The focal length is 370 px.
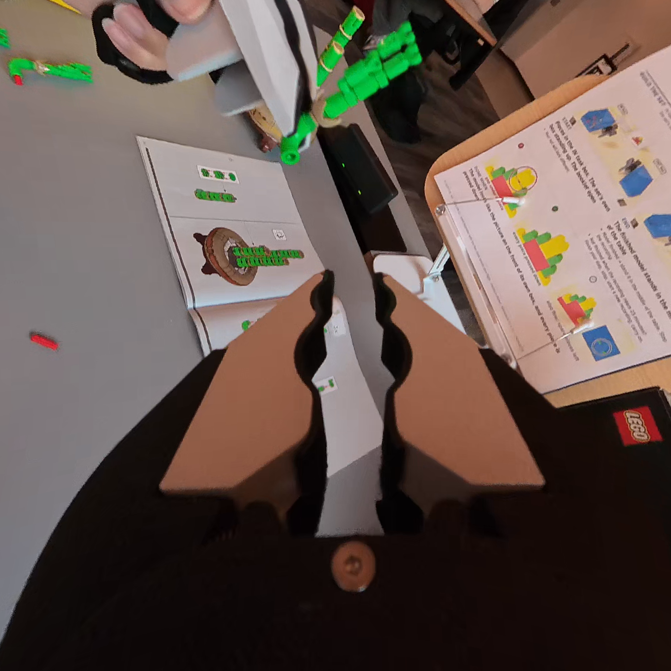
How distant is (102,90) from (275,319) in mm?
427

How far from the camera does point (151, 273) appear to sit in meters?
0.344

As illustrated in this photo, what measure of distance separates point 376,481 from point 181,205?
354 millimetres

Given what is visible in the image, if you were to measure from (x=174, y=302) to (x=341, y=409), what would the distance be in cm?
20.1

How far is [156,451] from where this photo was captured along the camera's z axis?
2.92 inches

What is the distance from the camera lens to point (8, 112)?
31.9 centimetres

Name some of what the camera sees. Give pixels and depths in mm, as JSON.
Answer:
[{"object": "stand", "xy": [613, 223], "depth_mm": 355}, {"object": "stalk", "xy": [368, 74], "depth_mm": 134}, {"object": "open instruction booklet", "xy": [228, 223], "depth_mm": 413}]

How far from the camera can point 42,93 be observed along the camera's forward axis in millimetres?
341

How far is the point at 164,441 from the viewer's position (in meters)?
0.076

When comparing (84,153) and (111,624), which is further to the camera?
(84,153)

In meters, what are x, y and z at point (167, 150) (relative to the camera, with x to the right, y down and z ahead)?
(-0.179, -0.202, 0.398)

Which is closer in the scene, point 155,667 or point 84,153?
point 155,667

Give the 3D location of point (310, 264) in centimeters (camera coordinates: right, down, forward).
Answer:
(-3.0, -9.0, 45.8)

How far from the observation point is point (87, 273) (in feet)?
1.027

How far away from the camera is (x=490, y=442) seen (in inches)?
2.80

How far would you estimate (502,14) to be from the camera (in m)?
2.166

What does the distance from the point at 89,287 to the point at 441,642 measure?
346mm

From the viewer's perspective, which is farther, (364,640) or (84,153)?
(84,153)
